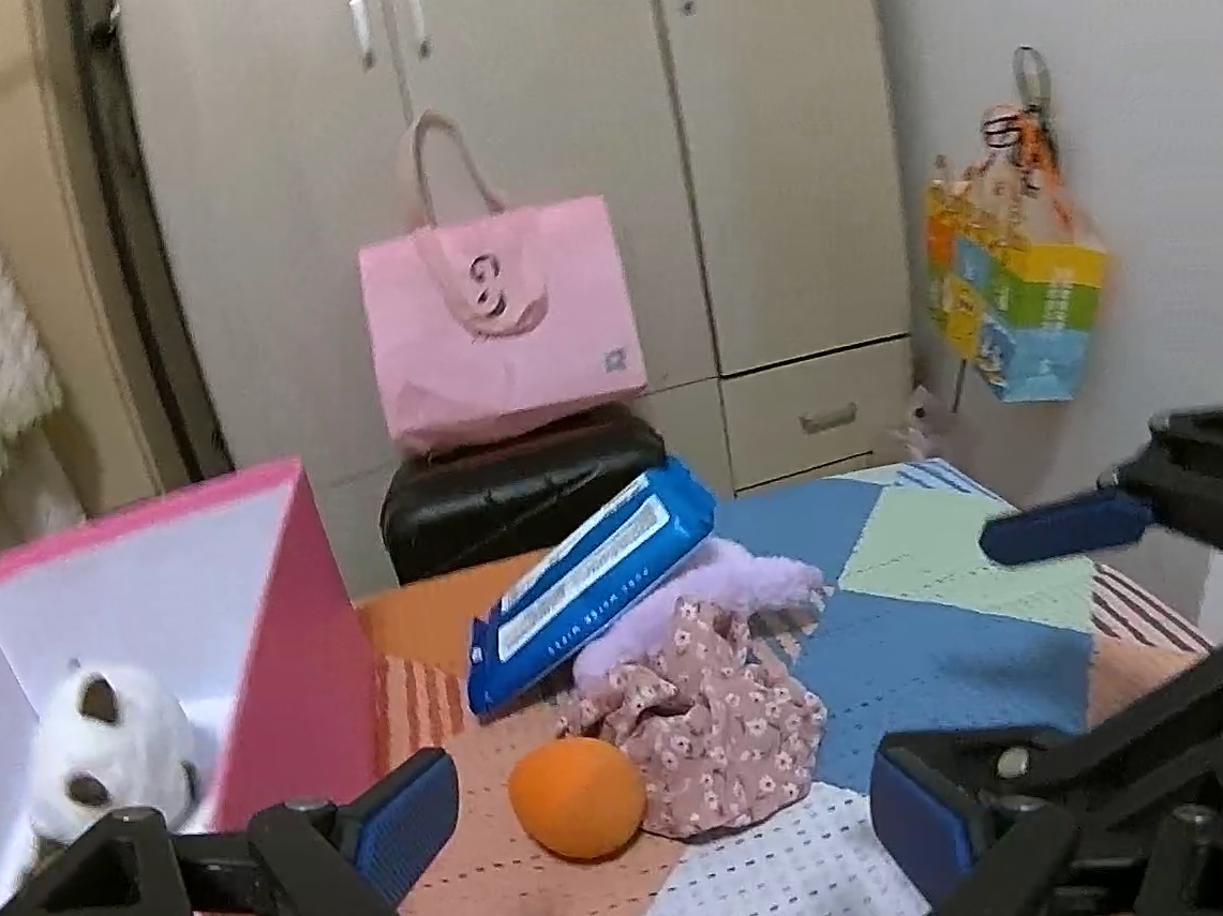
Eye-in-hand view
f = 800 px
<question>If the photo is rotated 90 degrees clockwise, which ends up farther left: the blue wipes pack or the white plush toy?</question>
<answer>the white plush toy</answer>
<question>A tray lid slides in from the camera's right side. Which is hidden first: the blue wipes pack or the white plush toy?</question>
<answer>the blue wipes pack</answer>
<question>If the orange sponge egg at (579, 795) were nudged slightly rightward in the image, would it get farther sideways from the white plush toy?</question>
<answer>yes</answer>
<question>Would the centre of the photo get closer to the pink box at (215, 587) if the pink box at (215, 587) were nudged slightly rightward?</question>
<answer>yes</answer>
